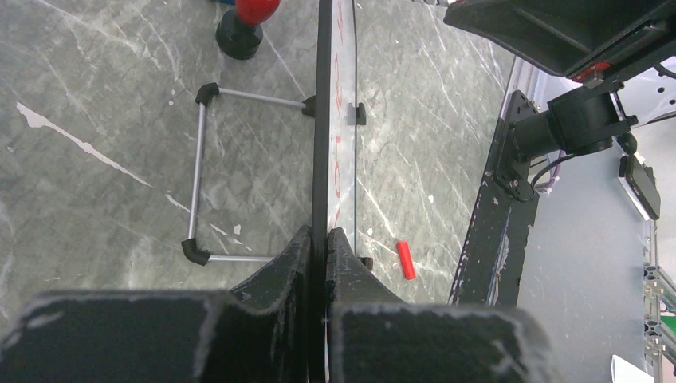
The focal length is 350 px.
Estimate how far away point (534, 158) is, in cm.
53.3
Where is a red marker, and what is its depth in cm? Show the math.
Location: (402, 246)
Edge pixels: (401, 242), (411, 279)
Span in the image = sqrt((411 - 401)**2 + (279 - 242)**2) = 38 px
Real span ~ 4.2 cm
Depth = focal length * real span / span in the image = 350 * 4.2 / 38 = 38.7 cm
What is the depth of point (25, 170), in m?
0.229
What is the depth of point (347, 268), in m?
0.095
